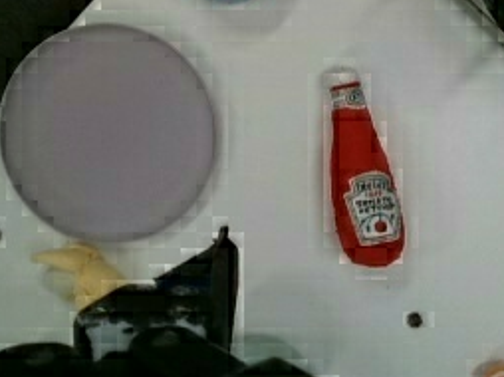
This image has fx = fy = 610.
<question>Determine whether the lilac plate near (108, 116) is narrower than 48 cm.</question>
<answer>Yes.</answer>
